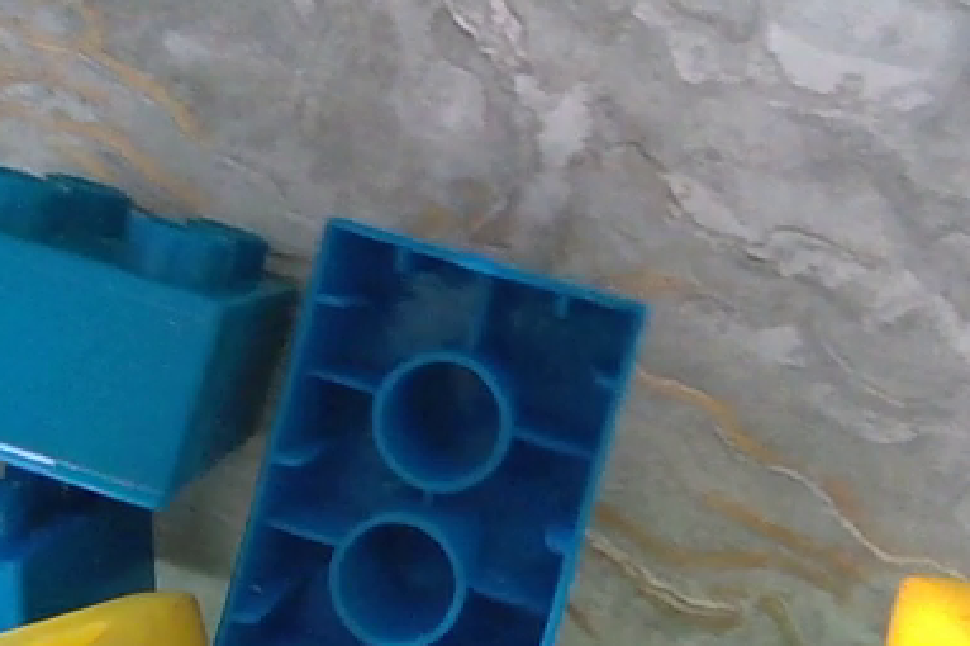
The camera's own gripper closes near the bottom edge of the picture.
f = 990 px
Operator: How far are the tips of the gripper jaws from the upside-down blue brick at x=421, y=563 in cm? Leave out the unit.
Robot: 2.0
